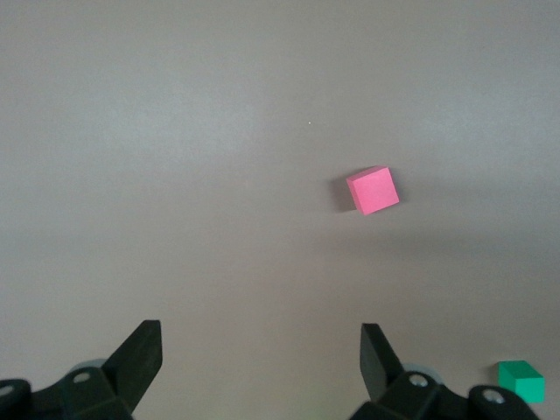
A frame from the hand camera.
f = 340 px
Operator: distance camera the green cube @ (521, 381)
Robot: 59.4 cm.
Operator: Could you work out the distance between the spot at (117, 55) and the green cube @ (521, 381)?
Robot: 89.6 cm.
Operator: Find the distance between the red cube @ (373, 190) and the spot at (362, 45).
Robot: 23.6 cm.
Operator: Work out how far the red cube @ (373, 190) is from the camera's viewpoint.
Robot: 53.2 cm.
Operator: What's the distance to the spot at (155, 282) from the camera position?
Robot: 63.2 cm.
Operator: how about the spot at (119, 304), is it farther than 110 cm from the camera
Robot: No.
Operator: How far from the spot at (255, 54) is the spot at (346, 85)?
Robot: 15.8 cm.
